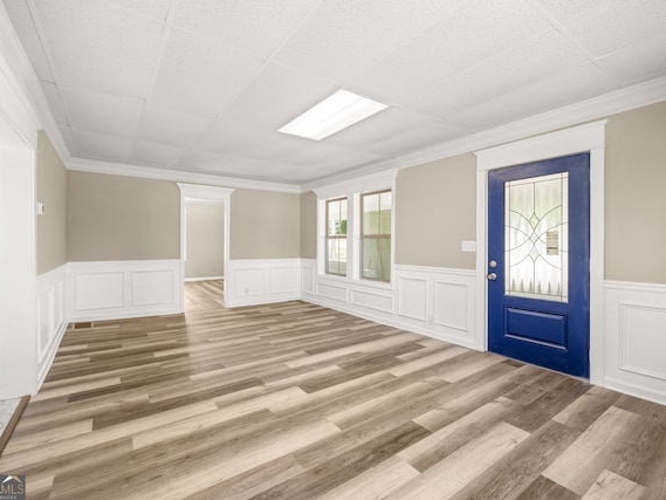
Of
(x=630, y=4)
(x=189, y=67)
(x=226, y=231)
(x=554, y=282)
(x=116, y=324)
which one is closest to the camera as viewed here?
(x=630, y=4)

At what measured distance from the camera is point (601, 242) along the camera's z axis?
2.90 metres

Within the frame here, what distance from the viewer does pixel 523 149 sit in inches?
134

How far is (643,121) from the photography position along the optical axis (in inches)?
106

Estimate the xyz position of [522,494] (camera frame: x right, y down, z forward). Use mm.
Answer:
(943, 1219, 1649)

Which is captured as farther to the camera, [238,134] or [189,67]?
[238,134]

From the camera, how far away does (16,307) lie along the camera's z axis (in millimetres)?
2506

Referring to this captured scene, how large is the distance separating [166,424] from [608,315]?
143 inches

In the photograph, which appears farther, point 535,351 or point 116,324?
point 116,324

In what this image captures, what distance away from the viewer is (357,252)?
5735mm

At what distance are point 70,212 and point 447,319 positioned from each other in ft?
18.5

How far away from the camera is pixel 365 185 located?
5351mm

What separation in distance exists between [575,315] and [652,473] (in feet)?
4.88

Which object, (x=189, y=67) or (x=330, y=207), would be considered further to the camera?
(x=330, y=207)

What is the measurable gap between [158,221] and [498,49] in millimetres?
5289

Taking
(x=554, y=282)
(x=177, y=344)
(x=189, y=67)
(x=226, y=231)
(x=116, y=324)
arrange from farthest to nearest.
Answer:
(x=226, y=231) → (x=116, y=324) → (x=177, y=344) → (x=554, y=282) → (x=189, y=67)

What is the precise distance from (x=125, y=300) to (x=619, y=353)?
20.5 feet

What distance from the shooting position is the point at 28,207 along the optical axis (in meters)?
2.54

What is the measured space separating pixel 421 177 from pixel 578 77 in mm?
2081

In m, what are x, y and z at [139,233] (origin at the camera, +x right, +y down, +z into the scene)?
(-3.20, -0.27, 5.31)

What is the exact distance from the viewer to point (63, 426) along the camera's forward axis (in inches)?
83.8

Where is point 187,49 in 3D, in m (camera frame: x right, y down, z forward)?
(-0.95, -1.31, 2.11)

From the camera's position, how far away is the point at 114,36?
1.97m
